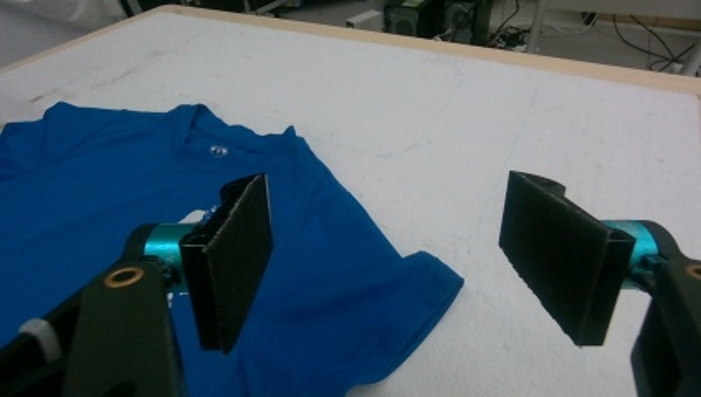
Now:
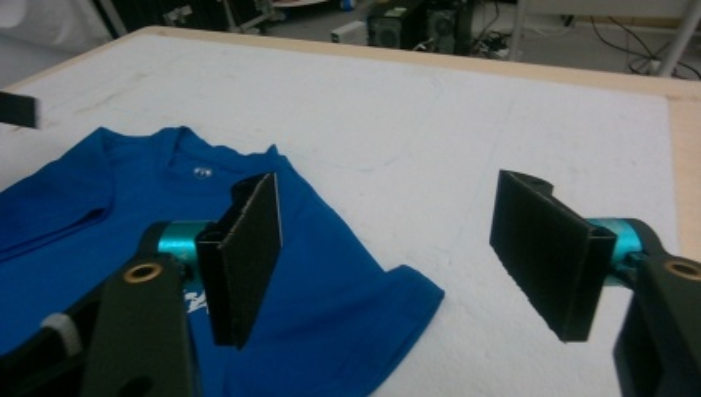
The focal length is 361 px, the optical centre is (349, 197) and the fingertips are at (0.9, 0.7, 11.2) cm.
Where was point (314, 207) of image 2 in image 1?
[331, 190]
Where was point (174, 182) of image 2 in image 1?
[190, 159]
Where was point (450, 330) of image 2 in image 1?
[467, 318]
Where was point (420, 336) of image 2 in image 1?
[438, 323]
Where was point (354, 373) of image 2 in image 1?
[369, 356]
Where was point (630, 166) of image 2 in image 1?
[657, 163]
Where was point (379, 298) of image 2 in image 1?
[396, 284]
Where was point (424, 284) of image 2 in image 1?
[443, 271]
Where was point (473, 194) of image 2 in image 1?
[493, 184]
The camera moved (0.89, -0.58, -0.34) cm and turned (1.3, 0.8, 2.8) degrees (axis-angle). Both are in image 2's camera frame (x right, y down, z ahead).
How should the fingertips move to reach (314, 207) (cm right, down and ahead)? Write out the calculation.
Match in image 1: (331, 190)
Lens distortion: small
With the camera's turn undone = (331, 190) rotated by (-1.3, -0.8, -2.8) degrees = (326, 199)
Parallax in x = 326 - 314 = 12 px
Pixels from centre = 326 - 349 = -23 px
Depth = (focal length × move right - pixels from centre × move ahead) / parallax = (361 × 0.89 - (-23) × (-0.34)) / 12 = (321.29 - 7.82) / 12 = 313.47 / 12 = 26.1 cm
Right of the camera = (x - centre x) × depth / focal length = (314 - 349) × 26.1 / 361 = -2.5 cm
Down from the camera = (y - centre y) × depth / focal length = (207 - 197) × 26.1 / 361 = 0.7 cm
From the fingertips = (right, down, depth) - fingertips = (-2.5, 0.7, 26.1) - (0.9, 0.7, 11.2) = (-3.4, 0.0, 14.9) cm
Would closing now pinch that exact spot? no
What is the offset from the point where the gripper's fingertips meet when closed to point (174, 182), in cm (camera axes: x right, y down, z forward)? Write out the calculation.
Match in image 1: (190, 159)
Lens distortion: small
With the camera's turn undone = (190, 159) rotated by (-1.3, -0.8, -2.8) degrees = (183, 175)
Parallax in x = 183 - 174 = 9 px, too small to triangulate
Estimated depth ≈ 31.3 cm
Right of the camera = (x - centre x) × depth / focal length = (174 - 349) × 31.3 / 361 = -15.2 cm
Down from the camera = (y - centre y) × depth / focal length = (182 - 197) × 31.3 / 361 = -1.3 cm
From the fingertips = (right, down, depth) - fingertips = (-15.2, -1.3, 31.3) - (0.9, 0.7, 11.2) = (-16.1, -2.0, 20.1) cm
Would closing now pinch that exact spot? no
